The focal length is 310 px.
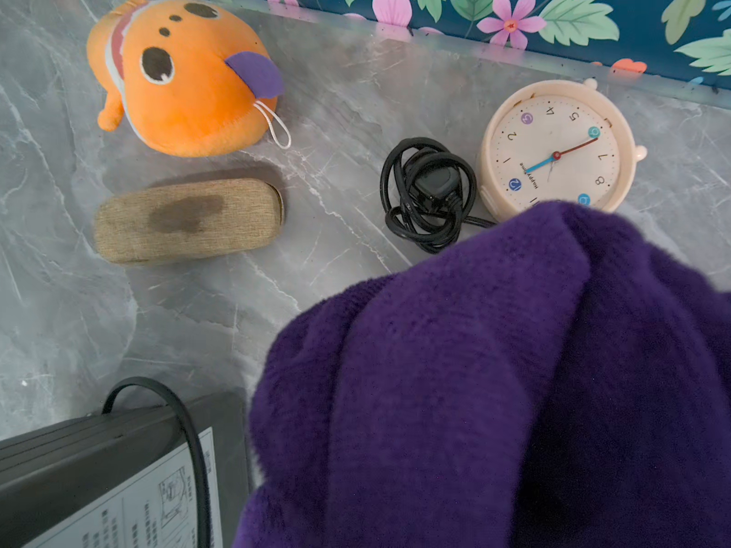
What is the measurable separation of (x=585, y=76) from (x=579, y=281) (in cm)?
34.4

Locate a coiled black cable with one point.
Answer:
[427,195]

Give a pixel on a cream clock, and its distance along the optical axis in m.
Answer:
[557,147], 0.252 m

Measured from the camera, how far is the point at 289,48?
32.9 centimetres

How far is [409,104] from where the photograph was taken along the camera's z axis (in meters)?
0.306

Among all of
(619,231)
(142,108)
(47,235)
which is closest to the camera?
(619,231)

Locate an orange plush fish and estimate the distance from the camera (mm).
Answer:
(180, 81), 220 mm

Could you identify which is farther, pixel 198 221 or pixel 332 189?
pixel 332 189

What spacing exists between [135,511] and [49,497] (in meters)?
0.042

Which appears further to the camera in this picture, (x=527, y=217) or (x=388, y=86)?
(x=388, y=86)

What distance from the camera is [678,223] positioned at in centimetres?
26.6

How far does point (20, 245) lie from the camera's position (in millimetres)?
329

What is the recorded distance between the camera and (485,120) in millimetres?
297

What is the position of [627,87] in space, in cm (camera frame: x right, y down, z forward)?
(26.3, -17.4, 28.6)

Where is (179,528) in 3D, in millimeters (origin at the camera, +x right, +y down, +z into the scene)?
(-106, 136, 187)

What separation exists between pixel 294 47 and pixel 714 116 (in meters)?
0.429

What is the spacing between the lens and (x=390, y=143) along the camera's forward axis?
30.2 cm

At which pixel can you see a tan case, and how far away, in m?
(189, 220), 0.271 m

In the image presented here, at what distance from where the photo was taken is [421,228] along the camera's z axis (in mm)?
250

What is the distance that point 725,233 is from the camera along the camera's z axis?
0.260 metres
